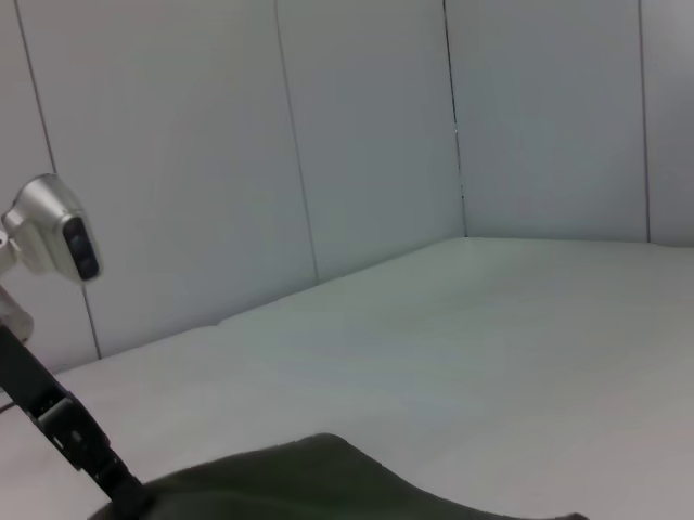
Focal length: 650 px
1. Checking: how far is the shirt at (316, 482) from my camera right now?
19.1 in
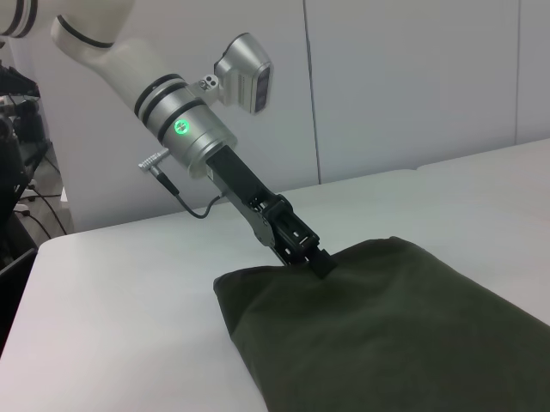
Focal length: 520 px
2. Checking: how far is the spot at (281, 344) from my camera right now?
16.6 in
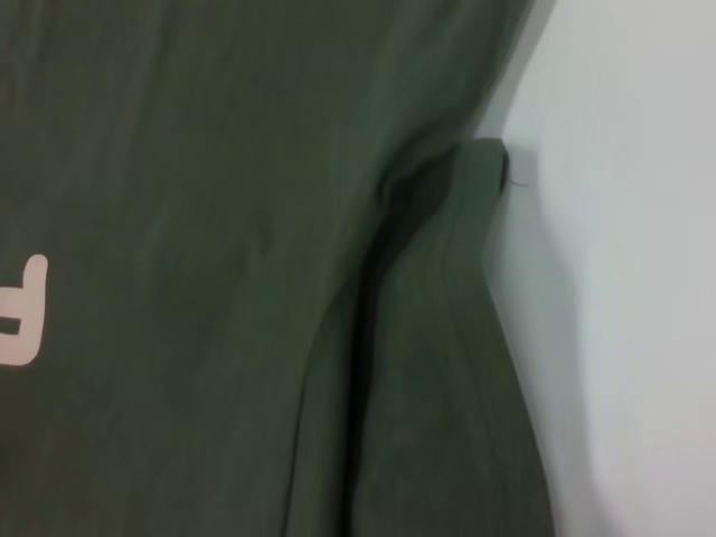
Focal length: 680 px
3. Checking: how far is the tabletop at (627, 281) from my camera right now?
8.7 in
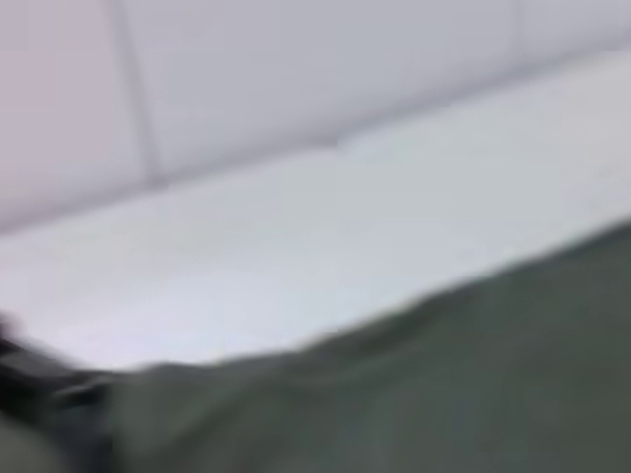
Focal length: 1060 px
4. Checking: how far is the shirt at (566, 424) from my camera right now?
21.5 in
